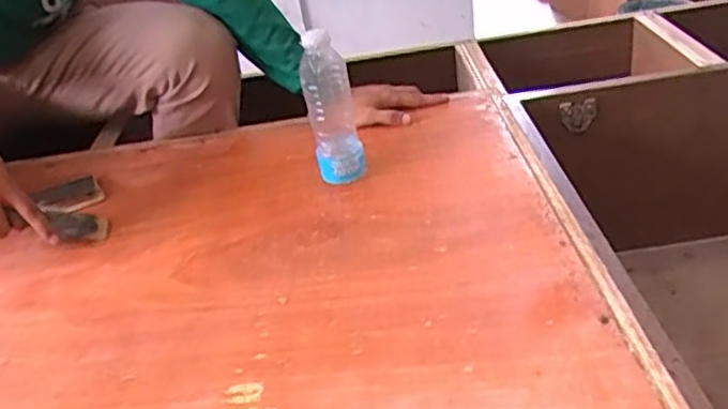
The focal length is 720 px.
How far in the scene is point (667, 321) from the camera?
1.02m

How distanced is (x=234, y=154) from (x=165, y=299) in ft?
0.92

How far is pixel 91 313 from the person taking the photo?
70.7 centimetres

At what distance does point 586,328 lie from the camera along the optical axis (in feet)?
1.94

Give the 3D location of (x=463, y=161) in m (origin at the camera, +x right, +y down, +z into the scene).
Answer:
(0.117, -0.051, 0.852)

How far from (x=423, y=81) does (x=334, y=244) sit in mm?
524

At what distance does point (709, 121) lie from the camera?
3.480 ft

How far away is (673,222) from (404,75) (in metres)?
0.49

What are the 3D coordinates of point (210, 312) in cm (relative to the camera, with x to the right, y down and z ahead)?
(-14.7, 10.3, 68.6)

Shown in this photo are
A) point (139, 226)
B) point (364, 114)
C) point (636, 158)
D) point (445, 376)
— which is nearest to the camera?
point (445, 376)

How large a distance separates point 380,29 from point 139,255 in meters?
1.13

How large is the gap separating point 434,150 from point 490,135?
7.8 cm

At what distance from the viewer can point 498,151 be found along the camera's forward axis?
0.86 metres

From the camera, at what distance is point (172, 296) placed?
28.25 inches

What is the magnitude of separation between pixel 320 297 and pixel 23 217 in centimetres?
34.5

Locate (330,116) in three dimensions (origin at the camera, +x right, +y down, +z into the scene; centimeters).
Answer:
(-3.8, -10.1, 81.9)

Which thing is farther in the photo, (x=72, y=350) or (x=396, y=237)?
(x=396, y=237)

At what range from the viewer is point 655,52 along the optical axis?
44.58 inches

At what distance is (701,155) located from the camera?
108.7 centimetres

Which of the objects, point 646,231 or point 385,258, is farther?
point 646,231

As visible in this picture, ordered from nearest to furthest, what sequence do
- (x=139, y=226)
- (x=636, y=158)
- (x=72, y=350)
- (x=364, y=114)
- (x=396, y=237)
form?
(x=72, y=350)
(x=396, y=237)
(x=139, y=226)
(x=364, y=114)
(x=636, y=158)

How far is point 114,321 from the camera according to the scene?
69.1 centimetres

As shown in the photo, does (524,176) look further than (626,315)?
Yes
